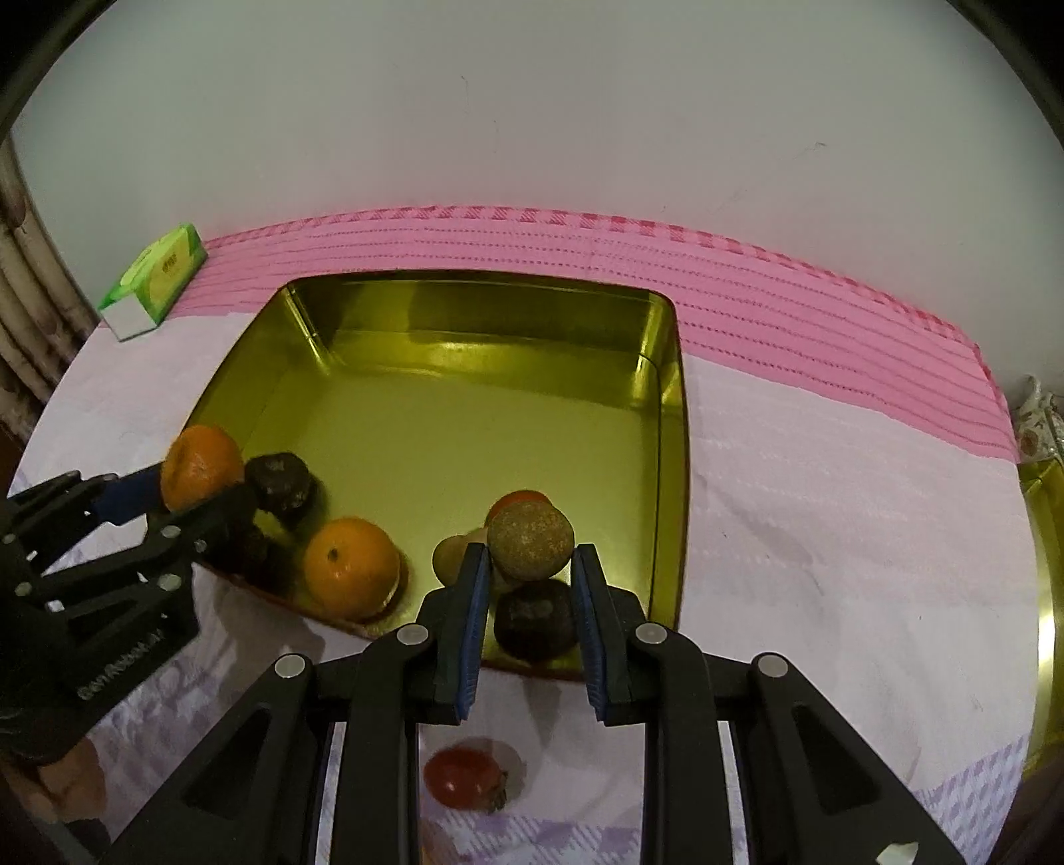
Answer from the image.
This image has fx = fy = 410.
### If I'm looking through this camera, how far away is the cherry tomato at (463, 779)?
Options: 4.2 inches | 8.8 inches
4.2 inches

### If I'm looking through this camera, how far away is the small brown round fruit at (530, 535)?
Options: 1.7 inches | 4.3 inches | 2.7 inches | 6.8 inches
4.3 inches

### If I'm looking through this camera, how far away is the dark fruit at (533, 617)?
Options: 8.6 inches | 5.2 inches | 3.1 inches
5.2 inches

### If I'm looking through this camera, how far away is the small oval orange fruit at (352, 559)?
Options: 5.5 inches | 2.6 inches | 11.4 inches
5.5 inches

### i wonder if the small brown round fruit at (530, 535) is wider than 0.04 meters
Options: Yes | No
No

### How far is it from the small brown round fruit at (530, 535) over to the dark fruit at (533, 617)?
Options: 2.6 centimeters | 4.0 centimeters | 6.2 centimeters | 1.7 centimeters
4.0 centimeters

